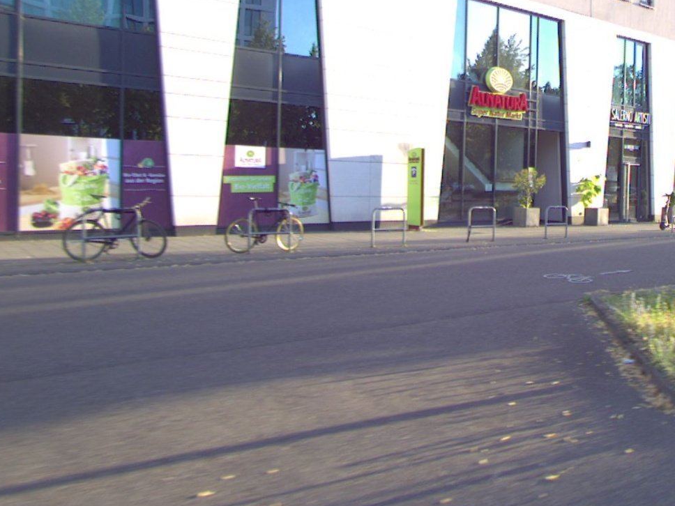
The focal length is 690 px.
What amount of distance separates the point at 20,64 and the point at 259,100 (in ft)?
16.5

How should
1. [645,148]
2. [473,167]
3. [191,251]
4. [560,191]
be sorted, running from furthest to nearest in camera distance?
1. [645,148]
2. [560,191]
3. [473,167]
4. [191,251]

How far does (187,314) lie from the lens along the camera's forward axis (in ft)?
26.6

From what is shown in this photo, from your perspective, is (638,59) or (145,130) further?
(638,59)

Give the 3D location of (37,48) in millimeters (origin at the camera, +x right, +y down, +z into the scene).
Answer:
(-5893, -3954, 14585)

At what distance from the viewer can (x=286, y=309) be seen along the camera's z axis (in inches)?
332

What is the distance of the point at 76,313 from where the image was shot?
8.22 metres

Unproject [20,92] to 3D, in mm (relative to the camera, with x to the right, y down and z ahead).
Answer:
(-6134, -3069, 14501)

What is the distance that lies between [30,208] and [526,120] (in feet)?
47.7

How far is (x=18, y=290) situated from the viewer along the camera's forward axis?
943cm

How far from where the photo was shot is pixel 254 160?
1720 centimetres

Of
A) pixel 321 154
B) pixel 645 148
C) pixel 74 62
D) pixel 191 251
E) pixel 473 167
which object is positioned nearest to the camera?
pixel 191 251

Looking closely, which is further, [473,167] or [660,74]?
[660,74]

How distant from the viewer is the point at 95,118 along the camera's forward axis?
50.2ft

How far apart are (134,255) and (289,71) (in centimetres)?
693

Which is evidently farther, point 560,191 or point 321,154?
point 560,191

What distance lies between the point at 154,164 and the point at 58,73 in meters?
2.56

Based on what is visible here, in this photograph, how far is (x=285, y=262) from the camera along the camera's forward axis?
12361 mm

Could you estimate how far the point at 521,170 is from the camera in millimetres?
21511

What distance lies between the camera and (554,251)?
14.5 meters

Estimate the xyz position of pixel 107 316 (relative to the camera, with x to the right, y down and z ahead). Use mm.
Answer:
(-2435, 640, 8013)

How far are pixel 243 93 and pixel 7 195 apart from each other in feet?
17.6

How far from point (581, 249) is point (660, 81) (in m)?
14.1
